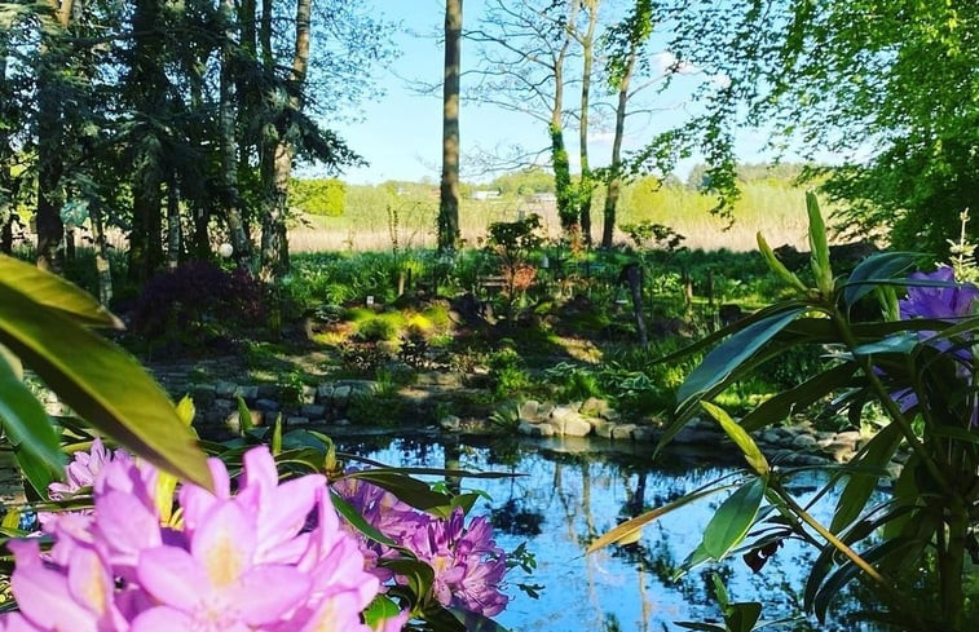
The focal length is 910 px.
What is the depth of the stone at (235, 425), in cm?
776.2
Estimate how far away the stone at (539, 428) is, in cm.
766.0
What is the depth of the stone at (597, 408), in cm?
801.6
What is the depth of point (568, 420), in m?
7.773
